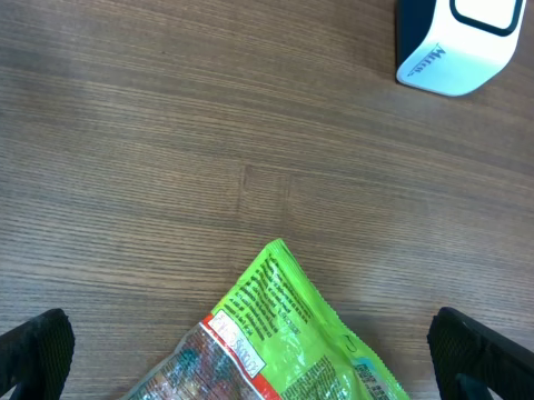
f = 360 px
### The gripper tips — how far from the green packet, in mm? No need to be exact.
My estimate: 144 millimetres.

